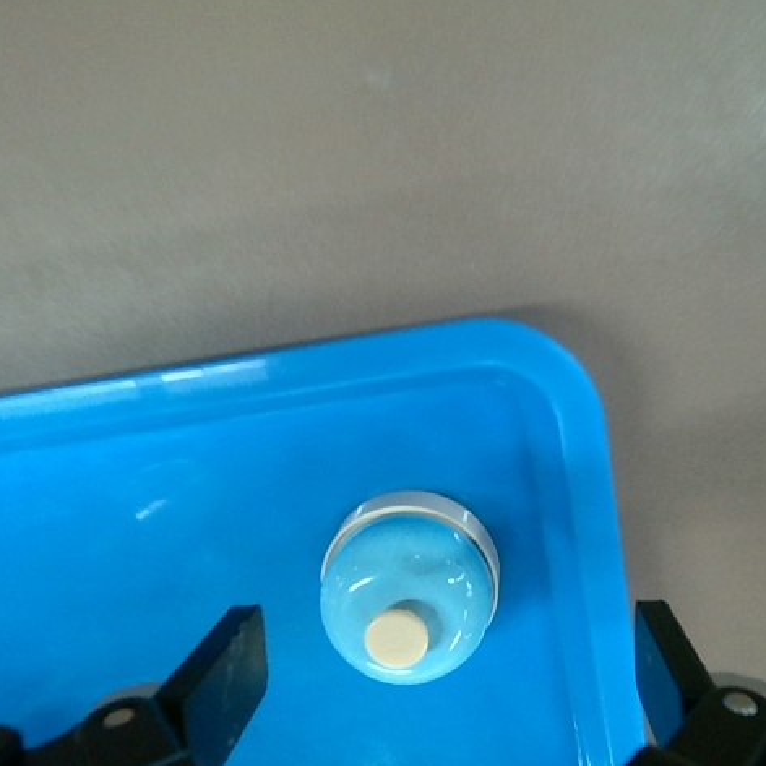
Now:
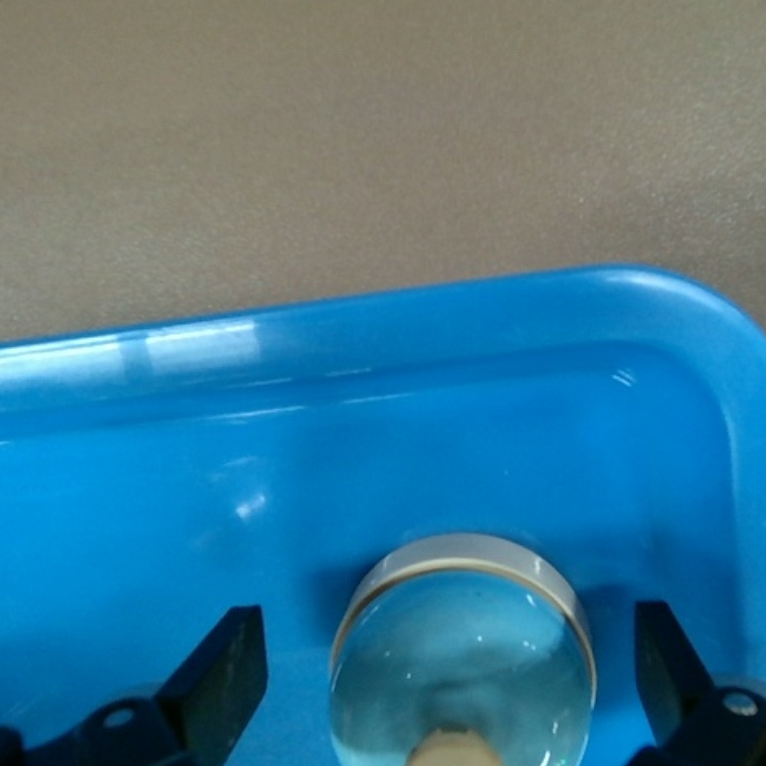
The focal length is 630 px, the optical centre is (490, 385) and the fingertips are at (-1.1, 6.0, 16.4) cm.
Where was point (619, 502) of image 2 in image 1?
[502, 463]
